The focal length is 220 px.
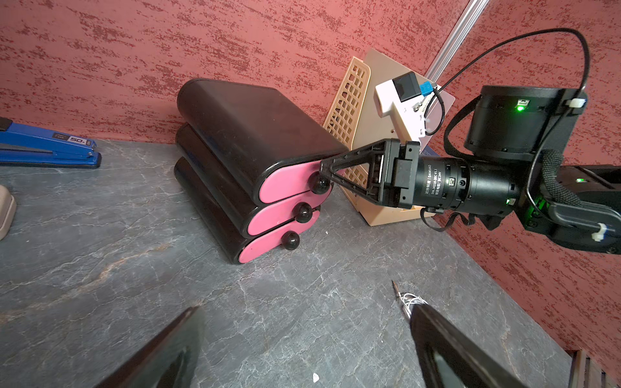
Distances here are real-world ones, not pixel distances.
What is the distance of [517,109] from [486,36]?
0.678m

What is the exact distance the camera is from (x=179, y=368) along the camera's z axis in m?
0.081

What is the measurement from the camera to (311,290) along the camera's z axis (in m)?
0.355

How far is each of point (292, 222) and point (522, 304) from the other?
70.9cm

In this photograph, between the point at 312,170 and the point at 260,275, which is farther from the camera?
the point at 260,275

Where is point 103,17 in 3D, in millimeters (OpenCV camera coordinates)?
(-314, -250, 334)

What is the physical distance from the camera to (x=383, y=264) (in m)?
0.465

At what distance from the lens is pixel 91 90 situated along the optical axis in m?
0.381

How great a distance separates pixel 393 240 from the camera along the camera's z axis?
54.7cm

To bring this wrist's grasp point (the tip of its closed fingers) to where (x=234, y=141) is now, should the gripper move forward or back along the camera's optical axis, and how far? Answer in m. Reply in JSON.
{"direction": "forward", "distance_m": 0.168}

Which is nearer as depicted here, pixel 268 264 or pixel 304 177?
pixel 304 177

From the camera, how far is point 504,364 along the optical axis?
15.84 inches

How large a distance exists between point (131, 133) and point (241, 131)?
34.4 cm

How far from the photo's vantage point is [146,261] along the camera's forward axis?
11.35 inches

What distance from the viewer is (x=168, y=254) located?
0.306 m

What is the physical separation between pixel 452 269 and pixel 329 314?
0.403 metres

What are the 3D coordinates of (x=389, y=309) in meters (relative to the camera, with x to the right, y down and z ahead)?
(0.144, 0.195, 0.388)

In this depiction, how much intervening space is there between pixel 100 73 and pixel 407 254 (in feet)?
2.292

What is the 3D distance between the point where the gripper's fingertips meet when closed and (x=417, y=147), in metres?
0.188

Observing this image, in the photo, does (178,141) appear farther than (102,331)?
Yes

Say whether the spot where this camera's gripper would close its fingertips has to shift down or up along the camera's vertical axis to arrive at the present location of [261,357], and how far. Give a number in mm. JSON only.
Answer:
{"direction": "down", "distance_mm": 136}

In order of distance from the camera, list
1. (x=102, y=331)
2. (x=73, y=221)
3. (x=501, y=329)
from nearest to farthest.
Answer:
(x=102, y=331) → (x=73, y=221) → (x=501, y=329)

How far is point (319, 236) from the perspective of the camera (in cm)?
45.1

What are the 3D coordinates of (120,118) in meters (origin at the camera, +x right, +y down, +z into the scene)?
(-0.368, -0.136, 0.427)

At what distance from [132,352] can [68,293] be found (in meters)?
0.095

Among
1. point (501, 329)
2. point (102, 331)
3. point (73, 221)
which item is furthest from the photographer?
point (501, 329)

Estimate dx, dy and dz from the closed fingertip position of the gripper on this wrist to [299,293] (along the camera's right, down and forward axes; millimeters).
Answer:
(-13, 98, 246)
